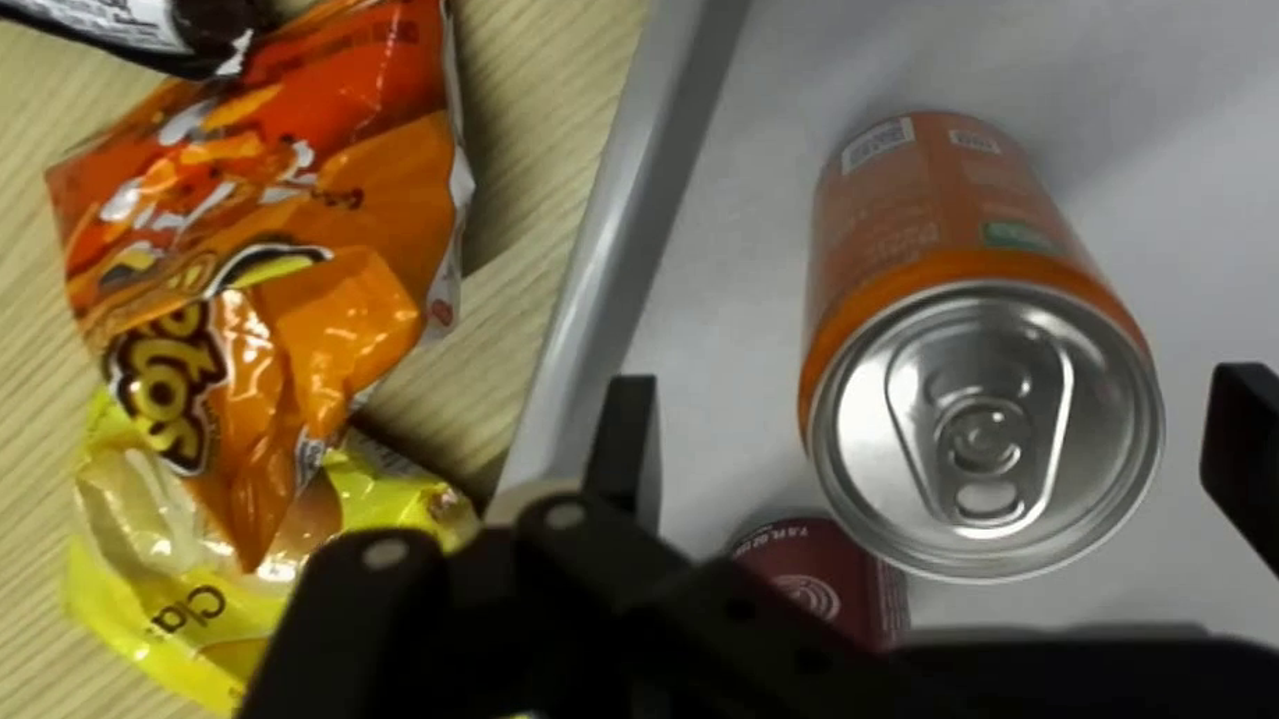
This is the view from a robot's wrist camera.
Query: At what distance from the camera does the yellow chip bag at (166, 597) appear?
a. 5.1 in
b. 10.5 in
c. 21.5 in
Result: b
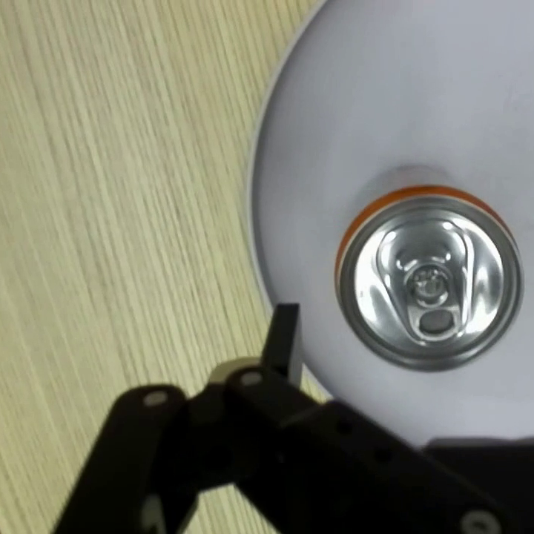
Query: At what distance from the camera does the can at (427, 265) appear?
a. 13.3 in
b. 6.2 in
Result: b
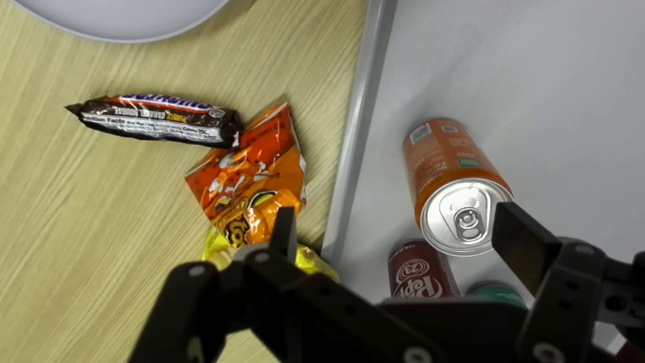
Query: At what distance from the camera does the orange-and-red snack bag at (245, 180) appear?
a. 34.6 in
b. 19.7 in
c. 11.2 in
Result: c
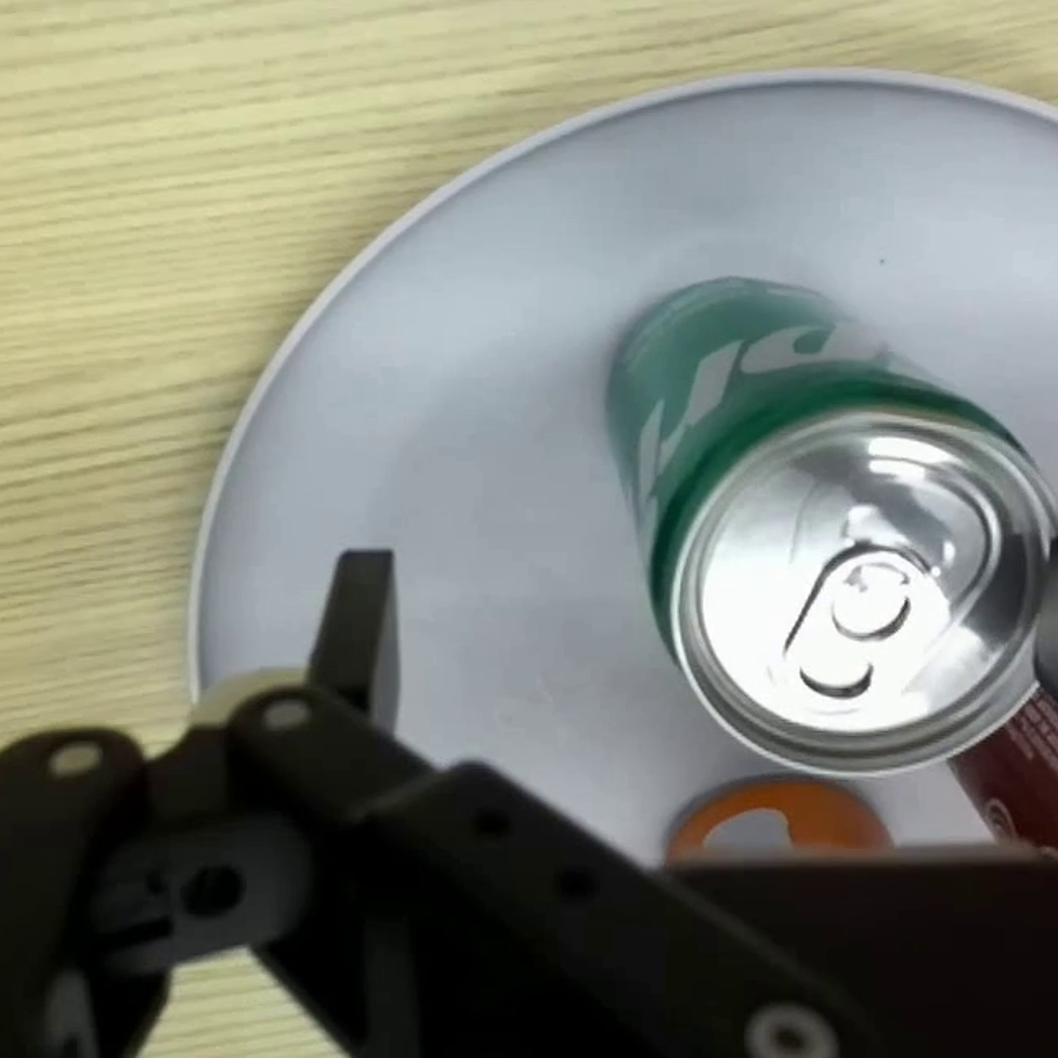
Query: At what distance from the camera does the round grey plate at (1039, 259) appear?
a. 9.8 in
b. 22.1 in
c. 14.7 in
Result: a
